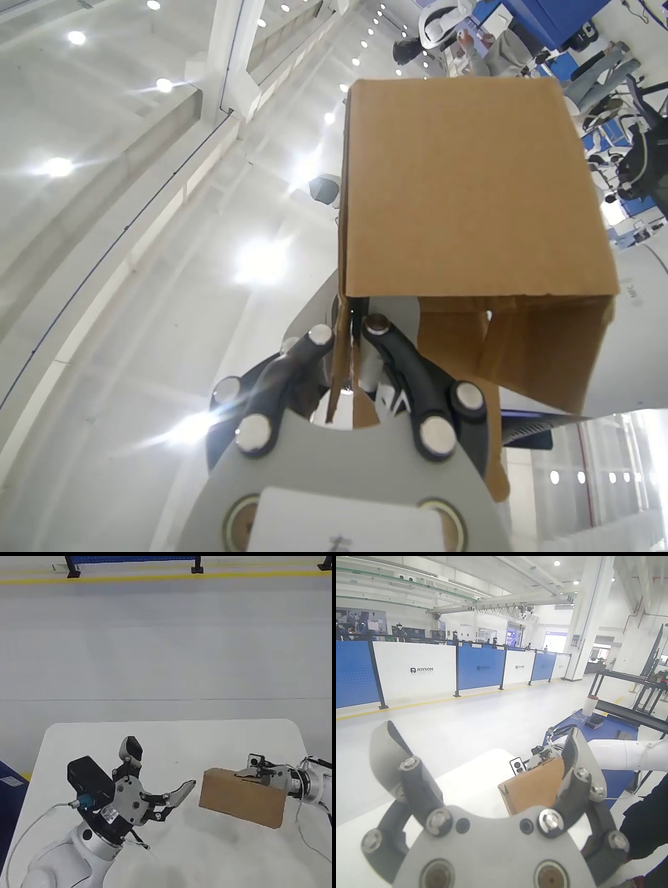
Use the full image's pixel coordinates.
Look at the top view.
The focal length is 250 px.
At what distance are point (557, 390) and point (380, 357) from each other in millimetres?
98

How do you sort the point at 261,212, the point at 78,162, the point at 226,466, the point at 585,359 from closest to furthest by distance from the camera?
the point at 226,466, the point at 585,359, the point at 78,162, the point at 261,212

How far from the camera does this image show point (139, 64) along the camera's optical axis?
11.492 feet

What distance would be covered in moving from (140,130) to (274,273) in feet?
9.729

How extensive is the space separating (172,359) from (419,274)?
4.493m

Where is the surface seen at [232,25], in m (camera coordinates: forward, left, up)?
(3.476, 1.647, 3.591)

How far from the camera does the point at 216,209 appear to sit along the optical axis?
4359 mm

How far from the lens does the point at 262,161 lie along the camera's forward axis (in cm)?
482.2

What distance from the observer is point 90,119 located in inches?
121.53

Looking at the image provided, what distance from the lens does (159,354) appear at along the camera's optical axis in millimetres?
3479

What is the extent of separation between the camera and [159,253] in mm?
3866

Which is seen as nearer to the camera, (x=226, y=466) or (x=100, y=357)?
(x=226, y=466)

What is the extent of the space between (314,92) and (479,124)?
21.668 feet

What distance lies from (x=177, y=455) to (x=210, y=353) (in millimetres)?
1428

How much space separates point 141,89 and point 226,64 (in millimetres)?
1381

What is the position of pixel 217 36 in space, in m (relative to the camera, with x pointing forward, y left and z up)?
(3.568, 1.921, 3.513)

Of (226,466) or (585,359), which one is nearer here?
(226,466)

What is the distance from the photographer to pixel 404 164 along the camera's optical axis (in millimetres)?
101

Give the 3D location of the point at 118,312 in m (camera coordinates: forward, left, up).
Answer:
(3.403, 3.248, -0.704)

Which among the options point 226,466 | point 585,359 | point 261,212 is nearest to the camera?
point 226,466

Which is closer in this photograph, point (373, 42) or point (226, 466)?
point (226, 466)

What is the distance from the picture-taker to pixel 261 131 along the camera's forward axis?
496.4cm

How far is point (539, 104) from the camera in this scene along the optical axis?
106mm
